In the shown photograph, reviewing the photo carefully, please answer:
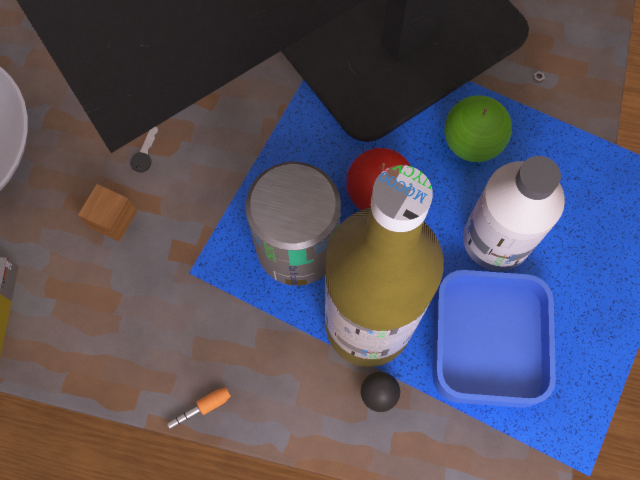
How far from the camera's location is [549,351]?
24.60 inches

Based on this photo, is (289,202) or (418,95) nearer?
(289,202)

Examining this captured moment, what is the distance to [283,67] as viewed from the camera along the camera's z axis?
0.746m

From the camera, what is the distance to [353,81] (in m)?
0.728

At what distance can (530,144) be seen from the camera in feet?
2.350

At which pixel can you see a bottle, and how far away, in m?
(514, 213), 0.572 m

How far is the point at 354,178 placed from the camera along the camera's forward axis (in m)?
0.655

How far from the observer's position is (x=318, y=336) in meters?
0.657

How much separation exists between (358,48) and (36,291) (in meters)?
0.380

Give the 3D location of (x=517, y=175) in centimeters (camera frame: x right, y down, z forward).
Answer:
(14.6, -4.8, 55.7)

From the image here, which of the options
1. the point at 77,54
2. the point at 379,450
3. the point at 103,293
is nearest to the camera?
the point at 77,54

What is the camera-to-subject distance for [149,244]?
2.251ft

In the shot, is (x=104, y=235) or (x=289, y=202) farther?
(x=104, y=235)

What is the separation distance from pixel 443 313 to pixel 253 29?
28.0 cm

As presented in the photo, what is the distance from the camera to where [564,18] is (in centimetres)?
76.3

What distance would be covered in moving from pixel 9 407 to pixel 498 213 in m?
0.972

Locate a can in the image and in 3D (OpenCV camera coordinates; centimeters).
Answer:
[293,221], at (-2.0, -1.4, 57.5)

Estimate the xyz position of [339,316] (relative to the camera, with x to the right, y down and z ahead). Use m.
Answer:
(0.014, 0.053, 0.523)

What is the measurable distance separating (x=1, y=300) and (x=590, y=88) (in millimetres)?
583
